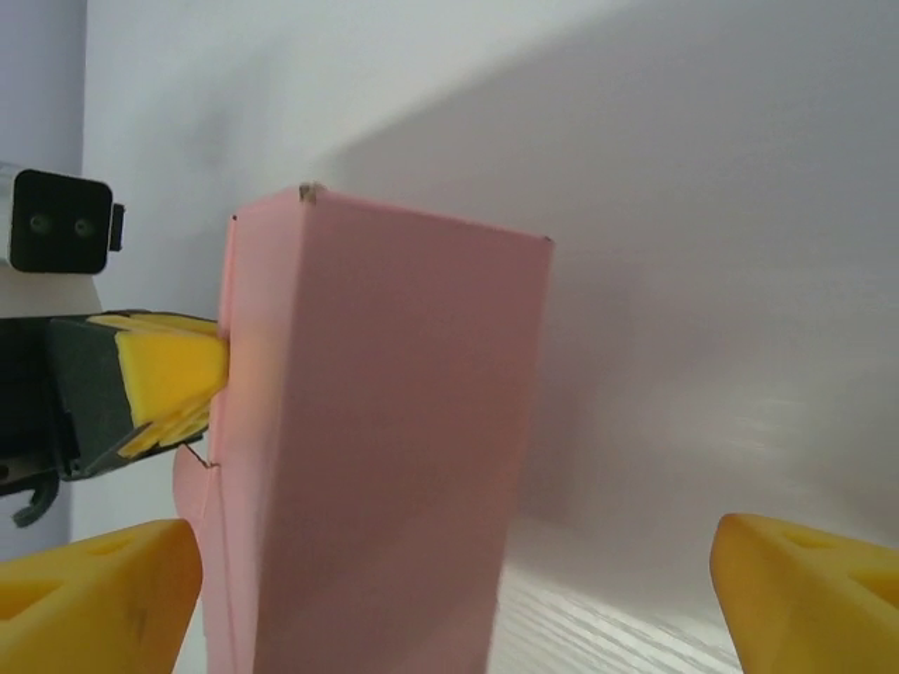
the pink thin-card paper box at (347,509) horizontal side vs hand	left
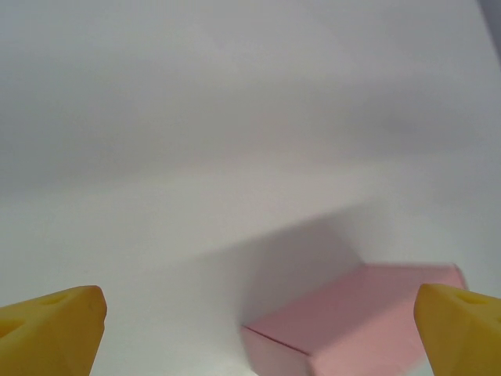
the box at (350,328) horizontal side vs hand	right
